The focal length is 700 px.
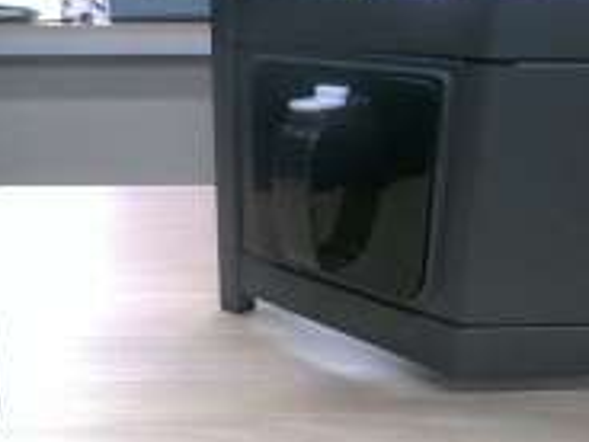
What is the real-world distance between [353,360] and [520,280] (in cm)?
7.2

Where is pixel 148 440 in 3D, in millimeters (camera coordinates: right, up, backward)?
(-45, -68, -213)

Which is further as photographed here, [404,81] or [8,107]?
[8,107]

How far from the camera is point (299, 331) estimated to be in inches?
11.46

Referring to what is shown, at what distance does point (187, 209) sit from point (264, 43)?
0.229 meters

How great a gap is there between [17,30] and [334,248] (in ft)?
4.800

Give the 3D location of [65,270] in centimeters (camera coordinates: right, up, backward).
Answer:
(-11.8, -2.6, -35.3)

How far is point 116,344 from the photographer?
27.5 centimetres

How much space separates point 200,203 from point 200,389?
25.7 centimetres

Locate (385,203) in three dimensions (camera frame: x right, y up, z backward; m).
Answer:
(0.030, 0.006, -0.238)

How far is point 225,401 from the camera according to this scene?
0.777 feet

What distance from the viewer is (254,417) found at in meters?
0.227

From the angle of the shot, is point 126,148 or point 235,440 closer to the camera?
point 235,440

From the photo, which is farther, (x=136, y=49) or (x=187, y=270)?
(x=136, y=49)

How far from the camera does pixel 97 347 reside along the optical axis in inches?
10.72

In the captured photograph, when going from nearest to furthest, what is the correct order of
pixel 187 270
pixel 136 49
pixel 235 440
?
pixel 235 440, pixel 187 270, pixel 136 49

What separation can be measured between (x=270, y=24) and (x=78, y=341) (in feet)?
0.475

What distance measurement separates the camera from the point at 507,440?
0.219 metres

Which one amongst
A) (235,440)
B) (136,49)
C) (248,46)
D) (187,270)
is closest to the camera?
(235,440)

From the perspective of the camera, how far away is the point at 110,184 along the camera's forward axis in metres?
1.652

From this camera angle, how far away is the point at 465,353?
237mm

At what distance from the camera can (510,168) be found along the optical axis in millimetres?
218

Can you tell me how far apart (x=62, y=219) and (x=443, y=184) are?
29.4 centimetres
